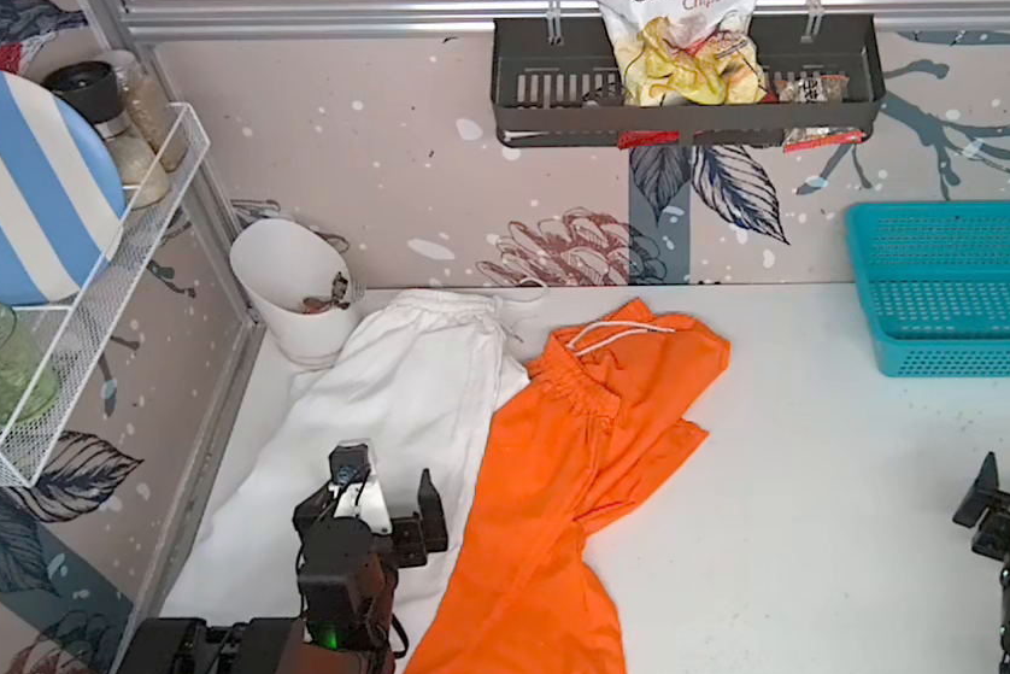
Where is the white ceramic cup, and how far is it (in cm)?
(301, 287), 116.5 cm
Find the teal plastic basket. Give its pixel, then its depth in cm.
(949, 289), 123.5 cm
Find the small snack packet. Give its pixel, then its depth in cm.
(794, 87), 92.4 cm
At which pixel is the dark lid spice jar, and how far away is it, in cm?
(98, 88), 80.4 cm
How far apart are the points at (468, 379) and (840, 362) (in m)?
0.485
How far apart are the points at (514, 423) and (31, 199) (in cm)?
51.2
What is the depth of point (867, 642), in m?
0.916
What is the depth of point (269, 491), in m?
0.969
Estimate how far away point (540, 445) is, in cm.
100.6
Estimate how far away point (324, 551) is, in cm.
72.0
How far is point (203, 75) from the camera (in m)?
1.021
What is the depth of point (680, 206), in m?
1.205
